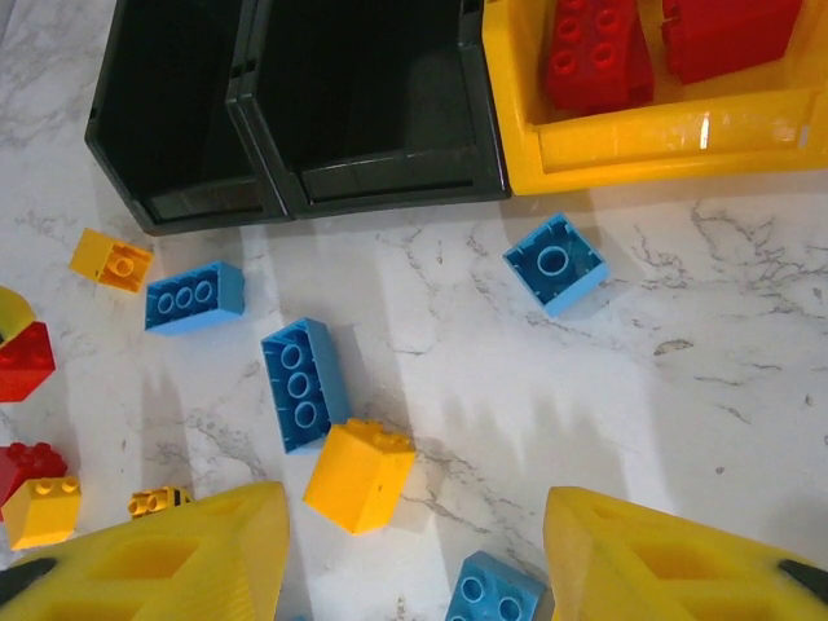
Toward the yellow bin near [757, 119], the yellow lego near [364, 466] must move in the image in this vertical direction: up.
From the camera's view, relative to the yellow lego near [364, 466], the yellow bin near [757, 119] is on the right.
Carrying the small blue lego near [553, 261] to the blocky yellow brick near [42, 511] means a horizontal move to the left in the frame.
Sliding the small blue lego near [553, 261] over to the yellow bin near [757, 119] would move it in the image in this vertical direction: up.
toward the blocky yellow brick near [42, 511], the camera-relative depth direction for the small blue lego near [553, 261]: farther
